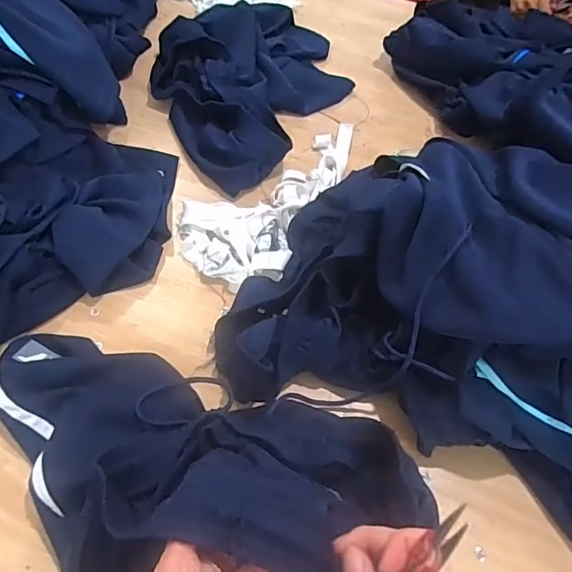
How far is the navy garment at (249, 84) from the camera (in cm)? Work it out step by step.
Edge pixels: (196, 166), (325, 37)
Real size ≈ 29.2 cm
Apparent size = sqrt((325 - 196)^2 + (166 - 37)^2) = 182 px
Focal length ≈ 500 px
Distance = focal length * real size / apparent size = 500 * 29.2 / 182 = 80.2 cm
